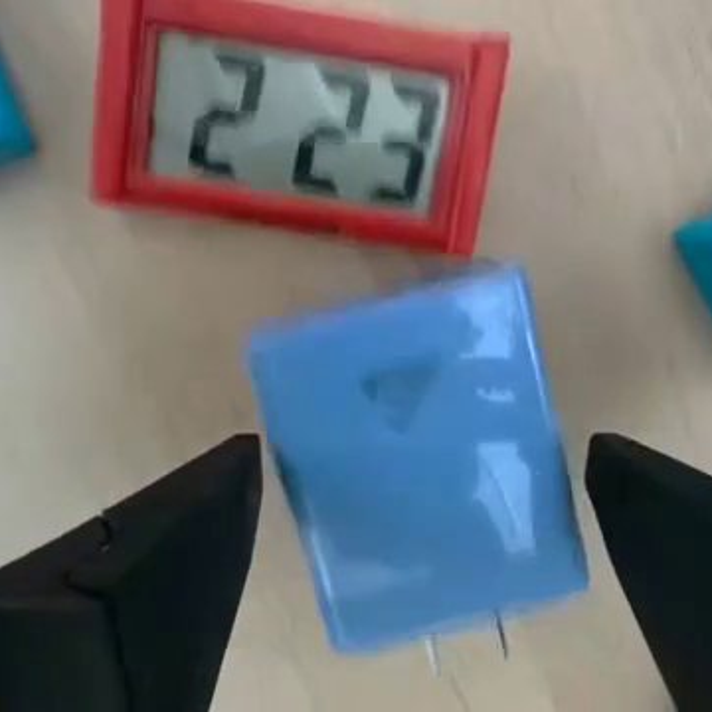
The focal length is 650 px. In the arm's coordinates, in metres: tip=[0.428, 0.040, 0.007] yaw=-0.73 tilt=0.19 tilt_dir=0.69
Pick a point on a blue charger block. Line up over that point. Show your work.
Blue charger block: pixel (402, 386)
Where the gripper would land: (437, 460)
Offset right in the image ≈ -0.007 m
Offset up in the image ≈ 0.015 m
Image right, in the arm's axes = (cos(yaw), sin(yaw)) = (cos(-0.73), sin(-0.73)) = (0.745, -0.667)
Image up, in the arm's axes = (-sin(yaw), cos(yaw)) = (0.667, 0.745)
Move = offset right × image right + offset up × image up = -0.007 × (0.745, -0.667) + 0.015 × (0.667, 0.745) = (0.005, 0.016) m
New position = tip + move = (0.428, 0.040) + (0.005, 0.016) = (0.433, 0.056) m
Length of the move = √(0.005² + 0.016²) = 0.017 m
Lined up to begin with (within 0.02 m)? 0.017 < 0.02, so yes
